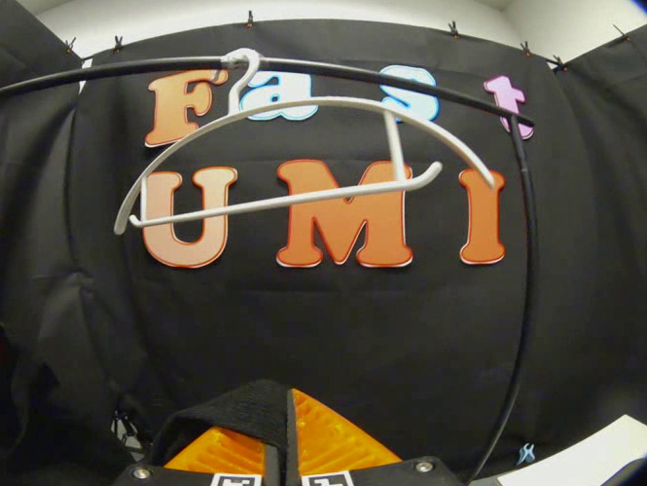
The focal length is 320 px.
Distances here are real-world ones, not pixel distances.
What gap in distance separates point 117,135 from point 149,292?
0.617 m

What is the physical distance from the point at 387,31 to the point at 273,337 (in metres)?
1.274

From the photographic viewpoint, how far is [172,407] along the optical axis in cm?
85.9

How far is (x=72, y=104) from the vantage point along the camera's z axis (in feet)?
2.387

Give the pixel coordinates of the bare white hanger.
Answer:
(301,168)

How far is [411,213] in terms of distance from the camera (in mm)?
865

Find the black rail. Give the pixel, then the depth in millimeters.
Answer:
(106, 71), 221 millimeters

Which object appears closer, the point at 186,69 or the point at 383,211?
the point at 186,69

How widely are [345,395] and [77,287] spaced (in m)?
0.927

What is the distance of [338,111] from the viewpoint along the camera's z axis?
899 mm

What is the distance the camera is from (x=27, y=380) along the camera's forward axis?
0.598 meters

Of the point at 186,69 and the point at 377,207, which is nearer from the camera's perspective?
the point at 186,69

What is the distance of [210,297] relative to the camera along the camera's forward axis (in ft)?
2.840

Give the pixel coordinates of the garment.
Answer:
[233,406]

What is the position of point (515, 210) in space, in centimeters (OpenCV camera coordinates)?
(62.0, -11.3, 85.7)

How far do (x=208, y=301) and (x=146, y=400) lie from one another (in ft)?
1.691

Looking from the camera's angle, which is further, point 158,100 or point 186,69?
point 158,100

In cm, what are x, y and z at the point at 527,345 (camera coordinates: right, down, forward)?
(30.1, 16.1, 35.3)

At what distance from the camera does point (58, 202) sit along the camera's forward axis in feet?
2.293

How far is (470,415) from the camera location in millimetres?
806
